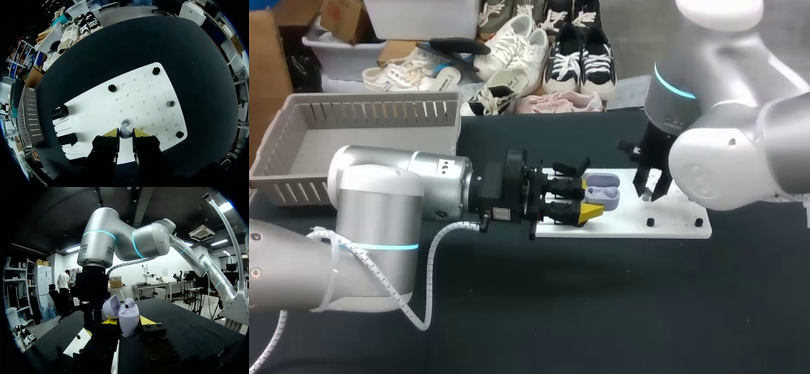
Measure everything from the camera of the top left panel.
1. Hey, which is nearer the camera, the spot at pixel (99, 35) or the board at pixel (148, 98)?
the board at pixel (148, 98)
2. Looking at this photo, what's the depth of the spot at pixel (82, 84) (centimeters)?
15.9 centimeters
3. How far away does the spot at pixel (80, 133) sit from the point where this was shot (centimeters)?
13.9 centimeters
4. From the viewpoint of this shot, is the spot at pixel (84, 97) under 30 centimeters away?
yes
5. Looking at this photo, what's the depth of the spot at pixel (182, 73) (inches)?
5.4 inches
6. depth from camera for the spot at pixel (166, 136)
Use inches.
4.7 inches
